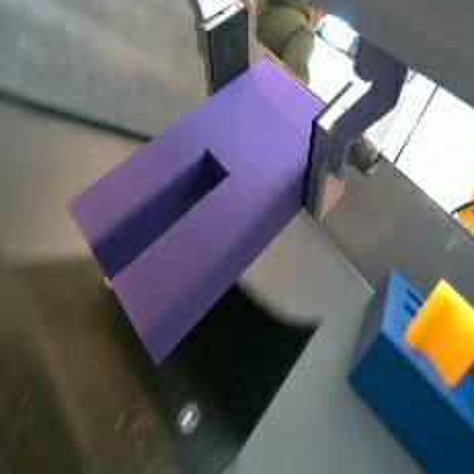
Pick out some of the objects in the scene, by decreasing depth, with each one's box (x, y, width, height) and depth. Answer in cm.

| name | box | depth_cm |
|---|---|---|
| black curved metal part | [0, 259, 314, 215] | 13.6 |
| black curved metal part | [328, 37, 80, 139] | 13.4 |

